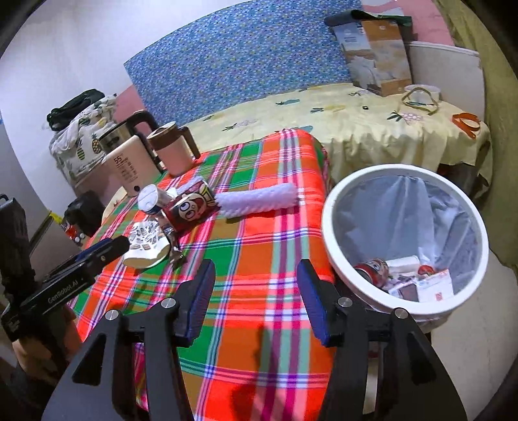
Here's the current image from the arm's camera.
Q1. Locate a red can and estimate the distance from the camera (inches). Don't guess: give none if it isn't shown.
A1. x=372, y=270, 7 inches

Q2. Where in the image do you see a white trash bin, and how far from the camera (in inches)? Don't guess: give none if it isn't shown.
A2. x=333, y=240, 6 inches

